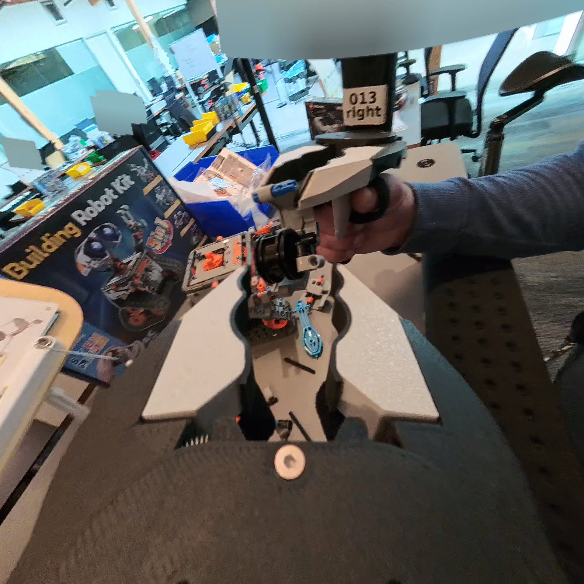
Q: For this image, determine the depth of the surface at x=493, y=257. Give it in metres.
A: It's roughly 0.306m from the lens.
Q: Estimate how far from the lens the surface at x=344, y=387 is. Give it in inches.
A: Maybe 2.7in.
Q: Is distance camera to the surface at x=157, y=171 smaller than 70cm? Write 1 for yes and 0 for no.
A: 1
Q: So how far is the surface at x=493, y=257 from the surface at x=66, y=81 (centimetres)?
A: My estimate is 735.2cm.
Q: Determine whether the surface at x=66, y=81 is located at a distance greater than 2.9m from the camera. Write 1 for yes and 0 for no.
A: 1
